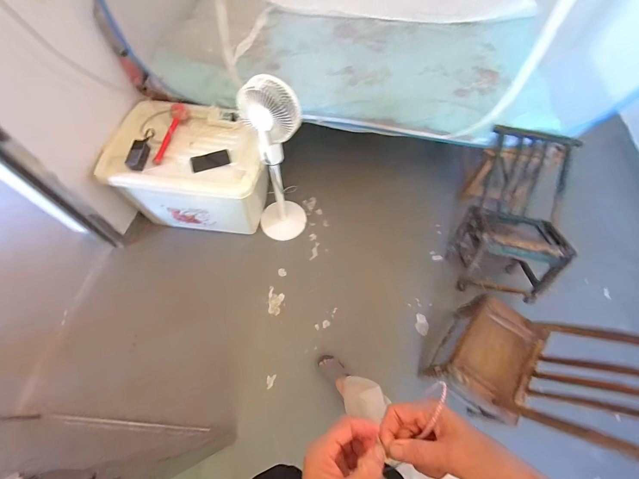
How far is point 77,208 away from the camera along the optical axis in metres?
1.199

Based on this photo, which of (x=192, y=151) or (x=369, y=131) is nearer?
(x=192, y=151)

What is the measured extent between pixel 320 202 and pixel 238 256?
0.558 m

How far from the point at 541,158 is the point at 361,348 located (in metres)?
1.247

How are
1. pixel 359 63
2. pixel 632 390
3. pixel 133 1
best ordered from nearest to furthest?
pixel 632 390 → pixel 133 1 → pixel 359 63

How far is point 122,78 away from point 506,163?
1.805 meters

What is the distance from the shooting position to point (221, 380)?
1.345 m

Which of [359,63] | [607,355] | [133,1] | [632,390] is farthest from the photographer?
[359,63]

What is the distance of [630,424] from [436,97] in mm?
1390

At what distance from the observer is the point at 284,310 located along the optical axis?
1.523 m

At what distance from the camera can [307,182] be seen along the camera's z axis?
1.697 metres

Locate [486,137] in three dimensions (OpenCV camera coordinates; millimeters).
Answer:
(780, -478, 1363)

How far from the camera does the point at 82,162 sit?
3.850ft

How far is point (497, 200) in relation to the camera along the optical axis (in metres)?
1.466

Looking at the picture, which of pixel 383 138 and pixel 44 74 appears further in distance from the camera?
pixel 383 138

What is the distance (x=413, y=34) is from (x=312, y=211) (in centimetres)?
113.1

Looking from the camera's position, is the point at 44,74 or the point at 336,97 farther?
the point at 336,97

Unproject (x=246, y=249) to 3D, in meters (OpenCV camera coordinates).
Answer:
(-0.394, 0.054, 1.563)

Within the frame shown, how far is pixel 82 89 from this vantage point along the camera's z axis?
108.6 cm

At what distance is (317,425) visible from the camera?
1.326 meters

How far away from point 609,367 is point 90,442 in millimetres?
1676

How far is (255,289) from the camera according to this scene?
1.532 metres

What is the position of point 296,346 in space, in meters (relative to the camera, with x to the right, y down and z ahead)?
(-0.120, 0.549, 1.490)
